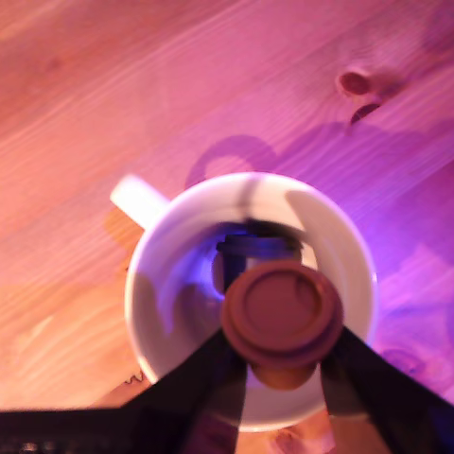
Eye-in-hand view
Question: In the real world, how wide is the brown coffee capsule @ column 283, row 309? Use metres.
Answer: 0.029

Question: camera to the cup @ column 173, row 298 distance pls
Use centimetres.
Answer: 17.1

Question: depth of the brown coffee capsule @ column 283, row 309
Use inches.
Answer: 4.2

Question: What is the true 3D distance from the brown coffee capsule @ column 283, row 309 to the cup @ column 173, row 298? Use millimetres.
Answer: 77

